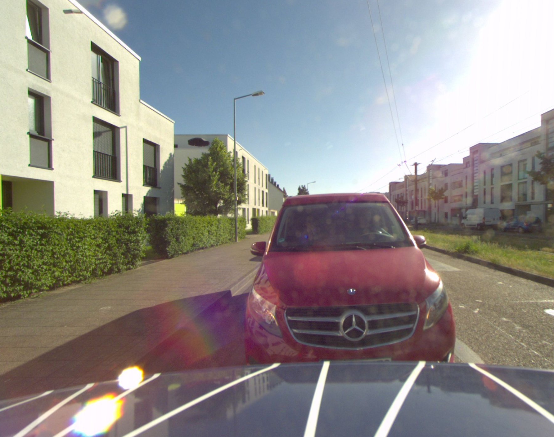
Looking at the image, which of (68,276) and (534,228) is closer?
(68,276)

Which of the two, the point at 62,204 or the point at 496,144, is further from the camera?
the point at 496,144

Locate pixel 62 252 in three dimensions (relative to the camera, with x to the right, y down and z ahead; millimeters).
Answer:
(-4104, 686, 6465)

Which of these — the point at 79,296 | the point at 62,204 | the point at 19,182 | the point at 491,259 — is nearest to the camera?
the point at 79,296

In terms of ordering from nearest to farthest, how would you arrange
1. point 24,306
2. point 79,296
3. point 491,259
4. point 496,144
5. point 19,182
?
point 24,306
point 79,296
point 491,259
point 19,182
point 496,144

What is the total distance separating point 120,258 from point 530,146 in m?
41.8

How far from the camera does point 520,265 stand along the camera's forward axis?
6469 millimetres

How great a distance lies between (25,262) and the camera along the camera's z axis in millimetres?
5787

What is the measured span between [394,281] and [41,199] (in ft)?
39.3

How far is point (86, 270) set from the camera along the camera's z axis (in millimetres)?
7043

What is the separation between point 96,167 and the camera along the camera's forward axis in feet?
41.7

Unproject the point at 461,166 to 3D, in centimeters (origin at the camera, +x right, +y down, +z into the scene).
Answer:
(3825, -1083, 5234)

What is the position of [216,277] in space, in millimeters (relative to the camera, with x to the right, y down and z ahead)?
(-1503, 1584, 7945)

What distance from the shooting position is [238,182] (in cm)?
1876

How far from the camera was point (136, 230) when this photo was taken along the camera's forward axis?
8.41 metres

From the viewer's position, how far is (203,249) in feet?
43.5

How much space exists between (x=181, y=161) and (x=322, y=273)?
24.1 m

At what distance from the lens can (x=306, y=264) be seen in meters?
2.84

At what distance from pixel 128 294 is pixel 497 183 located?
1811 inches

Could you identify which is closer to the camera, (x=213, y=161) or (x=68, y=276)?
(x=68, y=276)

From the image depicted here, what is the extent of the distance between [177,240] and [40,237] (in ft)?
16.4

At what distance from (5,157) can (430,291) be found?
11440mm

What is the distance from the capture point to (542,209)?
2722 cm
